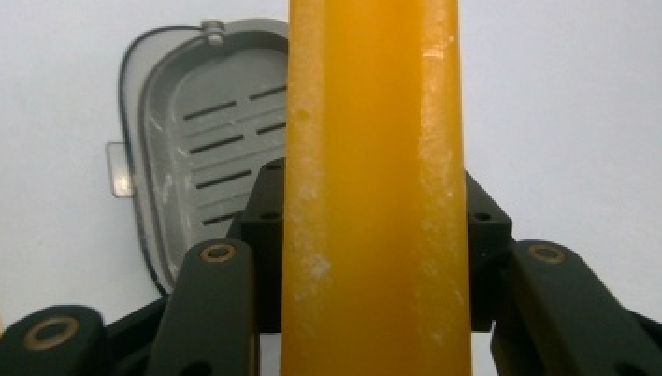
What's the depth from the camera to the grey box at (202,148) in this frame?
Somewhere near 17.9 cm.

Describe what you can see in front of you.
A long, yellow-orange, waxy-looking object with whitish marks fills the middle of the view, between the dark jaws of my gripper. Behind it on the left is a grey plastic container with rounded corners, slots in its base and what looks like a clear lid. The surface beneath is plain and pale.

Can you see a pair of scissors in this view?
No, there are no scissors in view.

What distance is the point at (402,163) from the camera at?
Looks like 7.5 cm.

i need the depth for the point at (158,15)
I'd estimate 22.0 cm.

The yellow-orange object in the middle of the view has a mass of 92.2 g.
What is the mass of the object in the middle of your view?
Its mass is 92.2 g.

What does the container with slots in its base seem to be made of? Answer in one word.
Plastic

